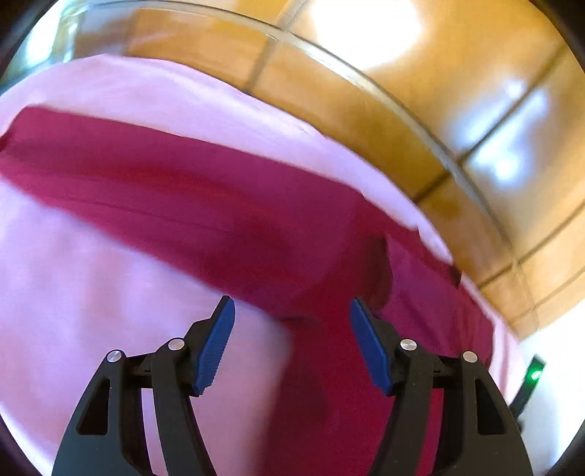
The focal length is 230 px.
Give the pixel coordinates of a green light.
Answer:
(534,374)

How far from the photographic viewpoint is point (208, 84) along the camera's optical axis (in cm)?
30.1

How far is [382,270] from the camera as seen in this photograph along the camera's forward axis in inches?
8.40

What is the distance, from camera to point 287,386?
138 millimetres

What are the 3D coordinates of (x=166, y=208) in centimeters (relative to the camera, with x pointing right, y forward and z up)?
(-9.3, 14.6, 2.6)

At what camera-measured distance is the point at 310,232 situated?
191 millimetres

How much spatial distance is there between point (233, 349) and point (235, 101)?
0.348 m

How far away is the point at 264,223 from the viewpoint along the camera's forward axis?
173mm

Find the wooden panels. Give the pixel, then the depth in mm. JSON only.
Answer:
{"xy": [439, 92], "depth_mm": 257}

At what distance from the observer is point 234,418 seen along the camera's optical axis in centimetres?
11.0

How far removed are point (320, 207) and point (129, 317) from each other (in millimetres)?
183

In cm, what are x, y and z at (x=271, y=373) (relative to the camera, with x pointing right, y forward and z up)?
(-1.5, 14.1, -9.2)

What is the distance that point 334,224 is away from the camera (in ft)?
0.681

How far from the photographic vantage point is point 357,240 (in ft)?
0.703

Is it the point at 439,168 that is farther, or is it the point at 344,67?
the point at 439,168

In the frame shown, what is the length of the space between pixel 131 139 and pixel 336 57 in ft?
1.098

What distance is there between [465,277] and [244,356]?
608 mm

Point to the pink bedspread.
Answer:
[73, 293]

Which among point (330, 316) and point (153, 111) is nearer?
point (330, 316)
